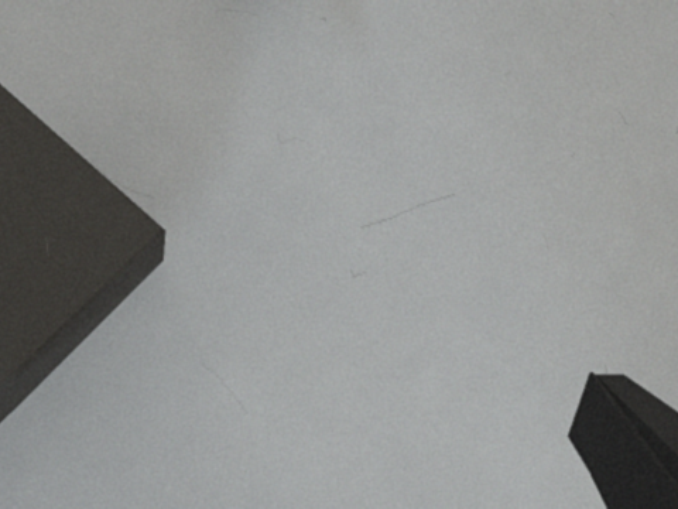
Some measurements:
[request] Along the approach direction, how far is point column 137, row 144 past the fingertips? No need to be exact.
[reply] About 8 centimeters.
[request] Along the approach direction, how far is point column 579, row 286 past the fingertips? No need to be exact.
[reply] About 8 centimeters.
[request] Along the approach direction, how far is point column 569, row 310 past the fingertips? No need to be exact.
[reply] About 7 centimeters.
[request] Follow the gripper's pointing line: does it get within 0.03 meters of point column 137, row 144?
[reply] No.
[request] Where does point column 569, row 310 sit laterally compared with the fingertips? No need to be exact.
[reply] Right 9 centimeters.
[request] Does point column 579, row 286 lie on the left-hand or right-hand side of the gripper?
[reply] Right.
